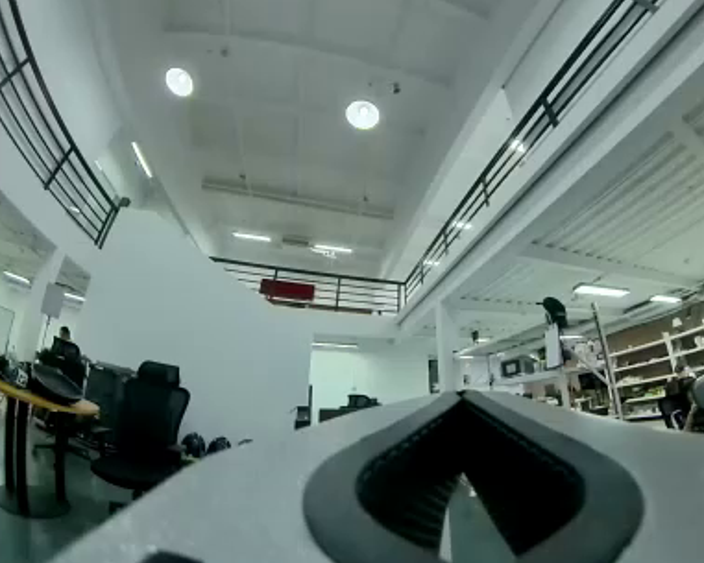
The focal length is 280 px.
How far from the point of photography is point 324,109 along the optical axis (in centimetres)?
503.6

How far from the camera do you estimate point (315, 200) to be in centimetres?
747.3

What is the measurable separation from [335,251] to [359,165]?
11.721 feet

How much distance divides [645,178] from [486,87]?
2601 mm

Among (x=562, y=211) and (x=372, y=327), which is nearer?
(x=562, y=211)

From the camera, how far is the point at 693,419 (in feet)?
3.156

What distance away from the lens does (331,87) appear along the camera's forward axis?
15.047 feet

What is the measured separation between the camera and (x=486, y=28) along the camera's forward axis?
2995 millimetres

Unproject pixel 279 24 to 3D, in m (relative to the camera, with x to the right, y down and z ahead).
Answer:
(-1.504, -4.031, 3.689)

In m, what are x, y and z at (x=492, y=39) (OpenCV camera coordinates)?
(1.748, -3.573, 2.850)

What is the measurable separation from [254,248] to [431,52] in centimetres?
777.5

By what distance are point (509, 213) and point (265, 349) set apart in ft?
12.375

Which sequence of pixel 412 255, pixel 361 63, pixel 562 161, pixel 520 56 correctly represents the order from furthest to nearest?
pixel 412 255
pixel 361 63
pixel 520 56
pixel 562 161

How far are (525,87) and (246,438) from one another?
18.947 ft

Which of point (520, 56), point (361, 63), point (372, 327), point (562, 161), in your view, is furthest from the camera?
point (372, 327)

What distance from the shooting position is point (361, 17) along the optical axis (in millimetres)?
3393

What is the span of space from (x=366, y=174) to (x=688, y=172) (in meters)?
6.042

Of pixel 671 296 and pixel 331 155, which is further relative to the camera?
pixel 331 155

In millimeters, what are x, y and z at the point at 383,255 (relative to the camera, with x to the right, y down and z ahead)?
(997, -845, 9159)

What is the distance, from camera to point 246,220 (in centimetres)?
862.1

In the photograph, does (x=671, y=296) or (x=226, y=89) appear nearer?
(x=671, y=296)

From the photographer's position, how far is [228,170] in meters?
6.877

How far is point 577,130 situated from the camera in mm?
1337
